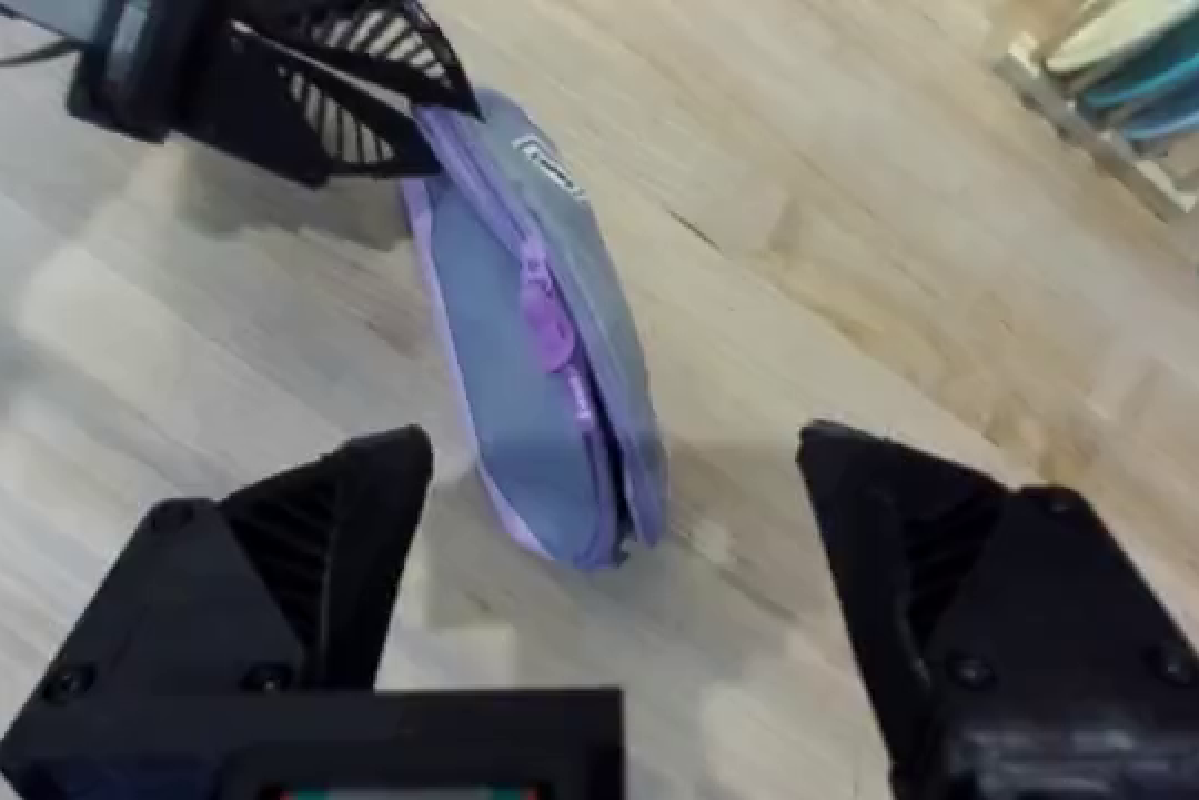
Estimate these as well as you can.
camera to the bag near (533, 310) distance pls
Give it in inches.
11.8 inches
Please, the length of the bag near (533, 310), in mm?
185 millimeters
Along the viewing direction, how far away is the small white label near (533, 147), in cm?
35.0 centimeters
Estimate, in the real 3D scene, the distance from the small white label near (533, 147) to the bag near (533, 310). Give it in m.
0.090 meters
